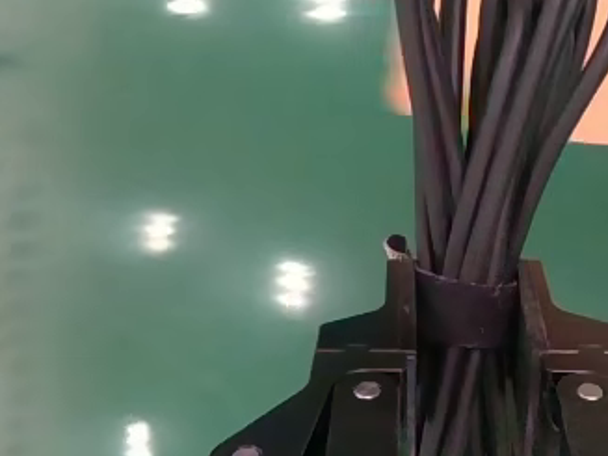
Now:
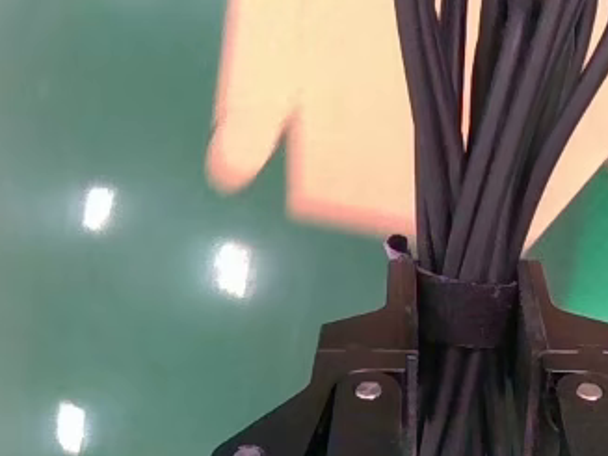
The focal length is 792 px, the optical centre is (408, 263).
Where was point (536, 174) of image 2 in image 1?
on the gripper
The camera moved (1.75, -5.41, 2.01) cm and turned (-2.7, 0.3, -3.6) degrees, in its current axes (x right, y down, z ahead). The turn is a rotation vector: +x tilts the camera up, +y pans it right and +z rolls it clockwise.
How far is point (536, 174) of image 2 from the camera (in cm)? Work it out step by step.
Match in image 1: it moves with the camera, so can't triangulate
Estimated depth ≈ 15.2 cm
